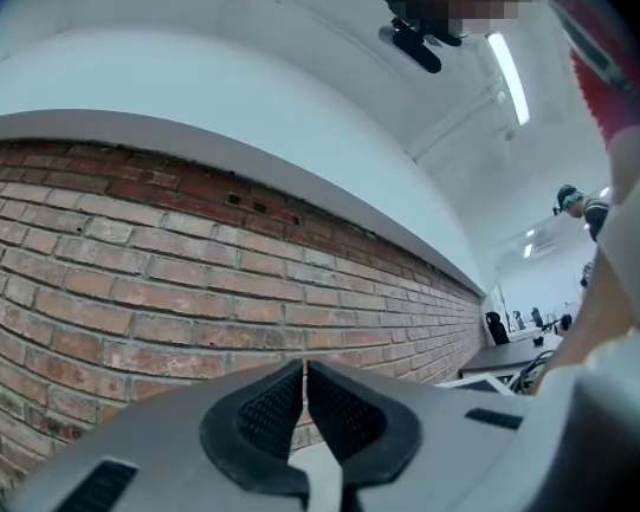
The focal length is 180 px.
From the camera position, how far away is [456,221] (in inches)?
84.04

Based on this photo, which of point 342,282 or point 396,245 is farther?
point 396,245

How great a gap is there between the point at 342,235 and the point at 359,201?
143mm

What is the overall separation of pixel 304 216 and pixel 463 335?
1.586m

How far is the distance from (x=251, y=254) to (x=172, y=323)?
233 mm

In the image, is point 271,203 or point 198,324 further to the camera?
point 271,203

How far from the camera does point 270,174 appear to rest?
0.464 metres

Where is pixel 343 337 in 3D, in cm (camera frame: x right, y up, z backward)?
(7.1, -23.3, -47.9)

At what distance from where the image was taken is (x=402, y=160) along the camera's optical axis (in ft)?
4.781

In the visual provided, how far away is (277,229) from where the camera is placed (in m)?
0.499

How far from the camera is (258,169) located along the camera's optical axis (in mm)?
445

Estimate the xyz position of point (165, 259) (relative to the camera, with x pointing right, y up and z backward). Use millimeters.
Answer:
(-317, -1, -291)

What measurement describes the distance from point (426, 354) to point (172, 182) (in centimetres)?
117.6

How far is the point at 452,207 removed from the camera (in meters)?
2.606

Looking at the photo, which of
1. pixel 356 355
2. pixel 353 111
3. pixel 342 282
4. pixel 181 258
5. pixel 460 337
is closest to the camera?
pixel 181 258

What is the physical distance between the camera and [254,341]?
0.334 m

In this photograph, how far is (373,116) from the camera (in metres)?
1.759

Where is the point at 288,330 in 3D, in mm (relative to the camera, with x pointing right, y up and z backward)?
(-74, -175, -391)

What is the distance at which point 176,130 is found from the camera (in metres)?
0.299

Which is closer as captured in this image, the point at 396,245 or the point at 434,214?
the point at 396,245

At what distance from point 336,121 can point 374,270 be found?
0.812 meters

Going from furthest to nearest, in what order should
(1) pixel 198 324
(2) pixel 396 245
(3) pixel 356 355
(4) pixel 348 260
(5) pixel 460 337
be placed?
1. (5) pixel 460 337
2. (2) pixel 396 245
3. (4) pixel 348 260
4. (3) pixel 356 355
5. (1) pixel 198 324

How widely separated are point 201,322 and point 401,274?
0.836m
